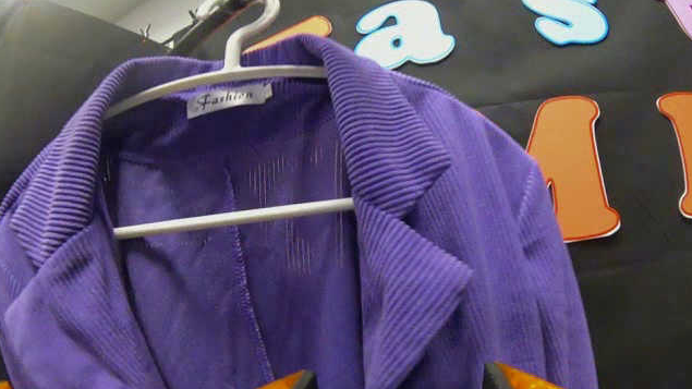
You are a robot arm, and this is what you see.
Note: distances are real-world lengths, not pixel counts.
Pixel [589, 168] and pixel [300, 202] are 59 centimetres apart.
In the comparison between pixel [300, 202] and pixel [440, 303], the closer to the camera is pixel [440, 303].
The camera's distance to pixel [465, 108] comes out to 22 centimetres.
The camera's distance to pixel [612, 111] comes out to 53 centimetres.
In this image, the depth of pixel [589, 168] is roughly 54 centimetres.
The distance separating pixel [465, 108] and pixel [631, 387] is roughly 76 centimetres.
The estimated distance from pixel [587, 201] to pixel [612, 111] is 22 centimetres.
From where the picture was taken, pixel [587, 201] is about 54 centimetres away.
